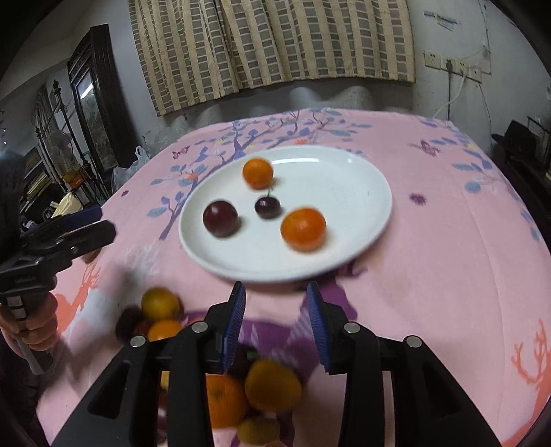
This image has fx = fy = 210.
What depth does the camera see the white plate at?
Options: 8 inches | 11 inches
11 inches

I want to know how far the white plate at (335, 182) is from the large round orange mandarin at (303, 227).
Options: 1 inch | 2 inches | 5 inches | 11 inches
5 inches

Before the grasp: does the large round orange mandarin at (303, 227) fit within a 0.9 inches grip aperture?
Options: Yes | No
No

